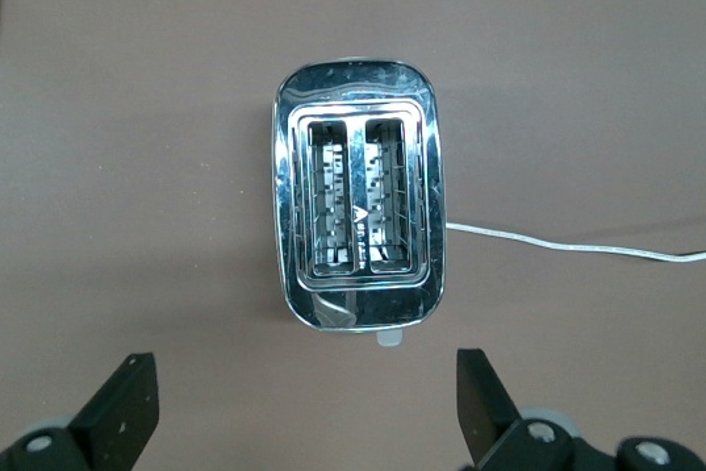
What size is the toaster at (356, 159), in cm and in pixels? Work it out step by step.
Actual size ≈ 24.6 cm
Edges: (349, 60), (368, 330)
Apparent size = √((368 − 349)² + (330 − 60)²) = 271 px
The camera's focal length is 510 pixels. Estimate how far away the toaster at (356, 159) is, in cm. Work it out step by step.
Depth = focal length × actual size ÷ apparent size = 510 × 24.6 ÷ 271 = 46.3 cm
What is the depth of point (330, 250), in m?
0.51
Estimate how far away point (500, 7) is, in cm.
64.0
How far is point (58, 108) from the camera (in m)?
0.64
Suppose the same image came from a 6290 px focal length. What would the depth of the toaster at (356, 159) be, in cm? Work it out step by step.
Depth = focal length × actual size ÷ apparent size = 6290 × 24.6 ÷ 271 = 571.0 cm
